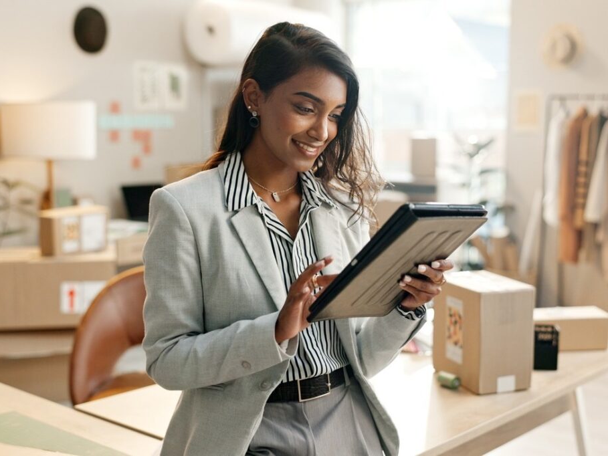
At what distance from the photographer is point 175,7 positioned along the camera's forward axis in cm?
663

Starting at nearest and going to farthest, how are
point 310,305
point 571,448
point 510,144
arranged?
point 310,305
point 571,448
point 510,144

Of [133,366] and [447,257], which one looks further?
[133,366]

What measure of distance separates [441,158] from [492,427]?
233 inches

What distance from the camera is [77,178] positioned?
5.97 m

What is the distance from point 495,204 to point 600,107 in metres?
1.19

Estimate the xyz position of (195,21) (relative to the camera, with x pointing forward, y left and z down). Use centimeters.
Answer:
(649, 89, -169)

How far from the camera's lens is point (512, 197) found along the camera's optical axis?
21.8 feet

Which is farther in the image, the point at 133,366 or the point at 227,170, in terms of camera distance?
the point at 133,366

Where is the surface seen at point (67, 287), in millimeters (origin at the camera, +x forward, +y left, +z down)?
(4414, 1311, 329)

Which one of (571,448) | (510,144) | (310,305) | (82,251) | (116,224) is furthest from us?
(510,144)

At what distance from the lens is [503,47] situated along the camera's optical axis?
7.48 meters

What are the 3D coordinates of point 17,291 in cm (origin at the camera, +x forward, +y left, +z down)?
(435, 157, 35)

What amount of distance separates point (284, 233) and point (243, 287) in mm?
173

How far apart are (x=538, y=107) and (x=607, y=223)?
1241 mm

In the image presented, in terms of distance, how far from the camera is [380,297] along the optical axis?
5.12 feet

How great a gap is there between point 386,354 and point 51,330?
3198 millimetres

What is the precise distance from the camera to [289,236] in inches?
65.2

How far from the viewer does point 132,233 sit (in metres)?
5.20

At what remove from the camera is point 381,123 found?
8277 mm

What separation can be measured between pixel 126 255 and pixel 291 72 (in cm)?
358

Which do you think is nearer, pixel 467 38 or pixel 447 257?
pixel 447 257

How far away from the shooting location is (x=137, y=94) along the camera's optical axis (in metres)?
6.37
